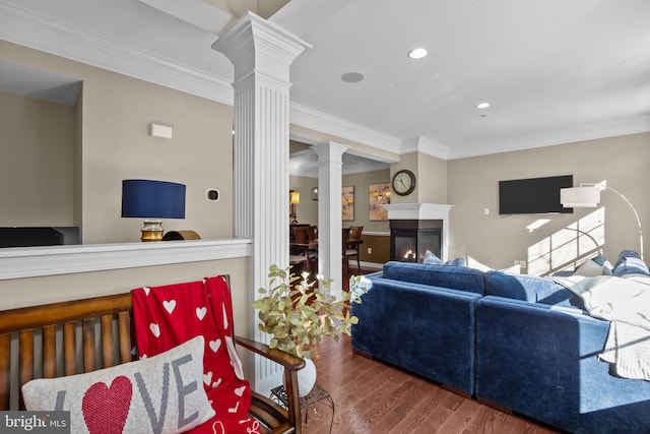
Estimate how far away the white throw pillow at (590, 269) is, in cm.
284.6
